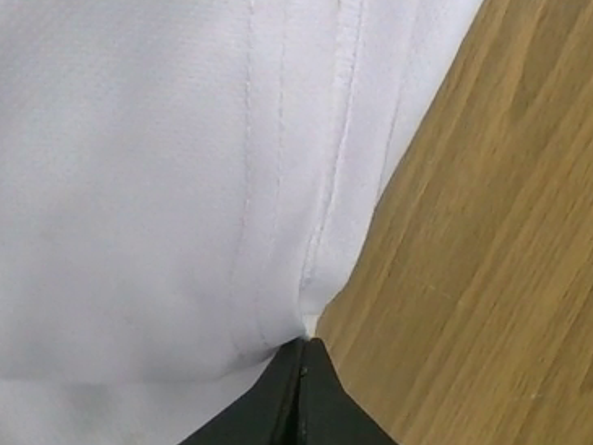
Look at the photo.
the surface at [535, 148] → the surface at [272, 437] length (centimetres)	11.0
straight-line distance the surface at [304, 0] to the surface at [442, 169] (centimetres)	5.2
the surface at [551, 312] depth estimate (centimetres)	17.8
distance camera to the surface at [174, 289] (centimetres)	14.8
the surface at [272, 437] depth (from camera) (centimetres)	8.5
the surface at [535, 148] distance from lens (centimetres)	16.1
less depth (the surface at [442, 169] vs the surface at [304, 0])	surface at [304, 0]
the surface at [4, 333] distance from lens (centimetres)	14.4
